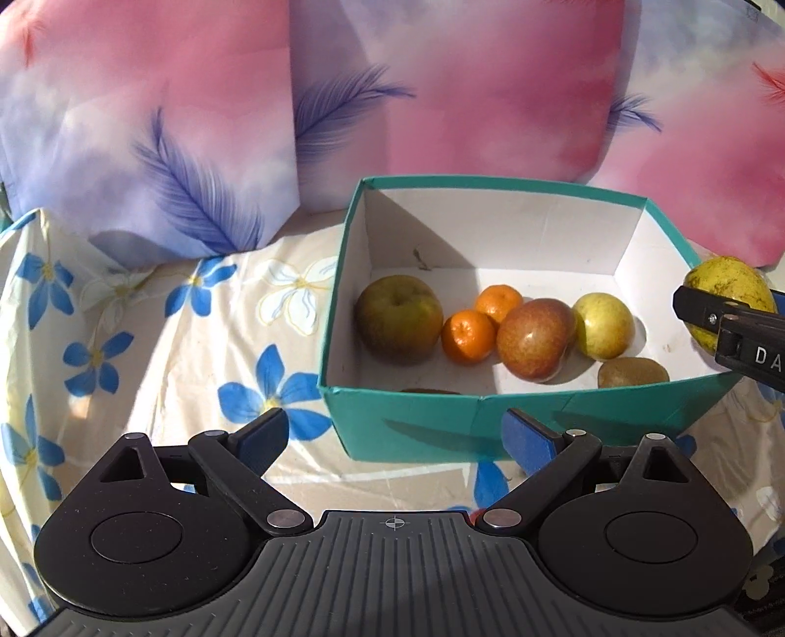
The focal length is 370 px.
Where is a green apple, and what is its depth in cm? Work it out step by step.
Location: (400, 326)
Edges: (398, 274), (398, 361)
Size in pixels = 361 - 274 = 87 px
Physical size ~ 6.7 cm
Distance = focal length * physical size / size in pixels = 370 * 6.7 / 87 = 28.5 cm
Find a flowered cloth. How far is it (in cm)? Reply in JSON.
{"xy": [147, 343], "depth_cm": 32.8}
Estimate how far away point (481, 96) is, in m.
0.357
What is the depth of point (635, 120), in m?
0.367
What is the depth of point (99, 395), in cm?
28.6
